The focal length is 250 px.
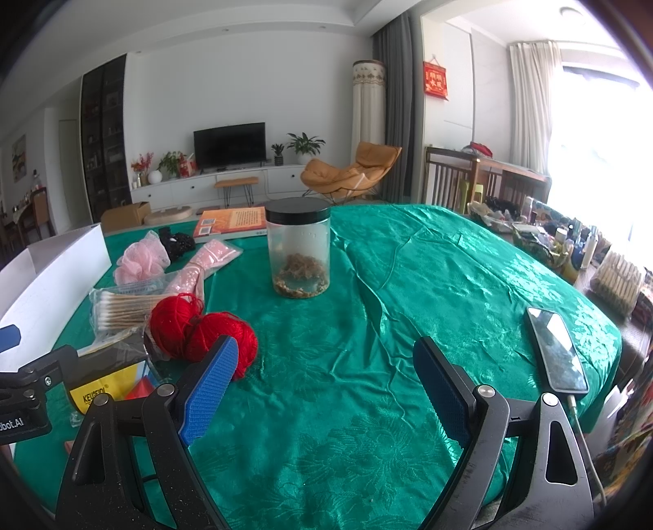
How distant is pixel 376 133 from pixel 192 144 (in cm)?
218.6

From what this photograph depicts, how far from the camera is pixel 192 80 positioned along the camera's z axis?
2058mm

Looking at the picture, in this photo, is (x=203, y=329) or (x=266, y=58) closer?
(x=203, y=329)

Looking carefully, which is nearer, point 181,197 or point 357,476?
point 357,476

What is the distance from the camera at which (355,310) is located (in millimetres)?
309

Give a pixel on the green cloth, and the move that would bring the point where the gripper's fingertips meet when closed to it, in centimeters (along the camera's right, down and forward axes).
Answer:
(408, 294), offset (11.9, -0.2, 21.1)

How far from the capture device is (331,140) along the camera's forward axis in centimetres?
278.0

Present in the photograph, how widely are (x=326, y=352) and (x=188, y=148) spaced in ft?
10.324

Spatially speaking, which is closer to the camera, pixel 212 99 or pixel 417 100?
pixel 417 100

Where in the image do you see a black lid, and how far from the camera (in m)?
(297, 213), 0.281 m

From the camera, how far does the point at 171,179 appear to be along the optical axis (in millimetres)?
2488

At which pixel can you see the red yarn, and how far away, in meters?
(200, 330), 0.196 meters

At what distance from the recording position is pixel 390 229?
568mm

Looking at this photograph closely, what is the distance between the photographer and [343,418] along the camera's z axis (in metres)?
0.182

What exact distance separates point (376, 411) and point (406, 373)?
53 mm

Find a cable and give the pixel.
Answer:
(573, 409)

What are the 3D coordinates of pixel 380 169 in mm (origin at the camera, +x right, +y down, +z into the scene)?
(528, -926, 2156)

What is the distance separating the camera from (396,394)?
201mm

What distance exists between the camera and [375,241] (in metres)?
0.495

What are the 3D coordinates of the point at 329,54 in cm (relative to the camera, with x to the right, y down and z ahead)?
(7.5, -260.5, 220.8)

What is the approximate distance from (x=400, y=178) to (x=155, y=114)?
3052mm
